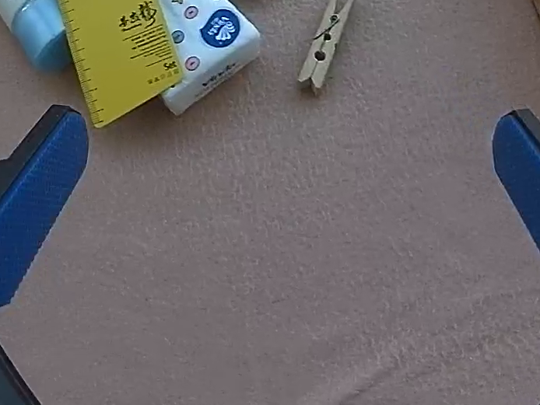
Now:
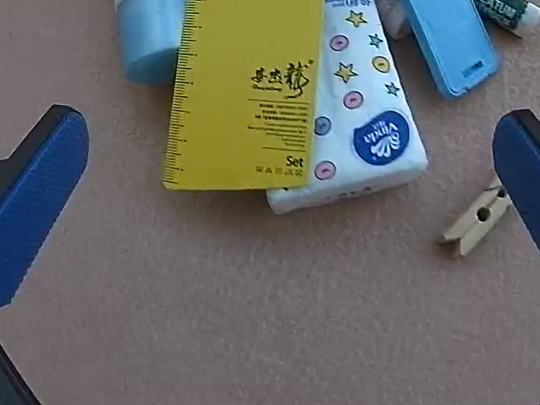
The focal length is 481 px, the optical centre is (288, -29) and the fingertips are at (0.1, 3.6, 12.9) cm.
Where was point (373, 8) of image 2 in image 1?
out of view
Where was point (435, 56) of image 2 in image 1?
out of view
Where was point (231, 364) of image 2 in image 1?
[204, 238]
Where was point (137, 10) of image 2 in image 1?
[25, 22]
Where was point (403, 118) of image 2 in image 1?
[229, 11]
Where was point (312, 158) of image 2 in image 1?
[180, 58]
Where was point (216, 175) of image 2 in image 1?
[125, 101]
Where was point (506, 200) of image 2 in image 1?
[333, 40]
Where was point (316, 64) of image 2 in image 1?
out of view
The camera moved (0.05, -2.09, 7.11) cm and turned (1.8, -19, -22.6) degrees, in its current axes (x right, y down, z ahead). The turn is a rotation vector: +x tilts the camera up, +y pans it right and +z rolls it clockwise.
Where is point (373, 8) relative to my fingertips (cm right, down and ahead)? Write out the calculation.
Same point in image 1: out of view, so can't triangulate
Estimated depth ≈ 18.0 cm
Right of the camera = (x - centre x) * depth / focal length = (373 - 288) * 18.0 / 481 = 3.2 cm
Down from the camera = (y - centre y) * depth / focal length = (8 - (-29)) * 18.0 / 481 = 1.4 cm
From the fingertips = (right, down, depth) - fingertips = (3.2, 1.4, 18.0) - (0.1, 3.6, 12.9) = (3.1, -2.2, 5.1) cm
Between the fingers? no
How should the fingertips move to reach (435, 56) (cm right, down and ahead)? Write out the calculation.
Same point in image 1: out of view, so can't triangulate
Estimated depth ≈ 17.5 cm
Right of the camera ≈ 5.6 cm
Down from the camera ≈ 3.2 cm
From the fingertips = (right, down, depth) - fingertips = (5.6, 3.2, 17.5) - (0.1, 3.6, 12.9) = (5.5, -0.4, 4.6) cm
Between the fingers? no
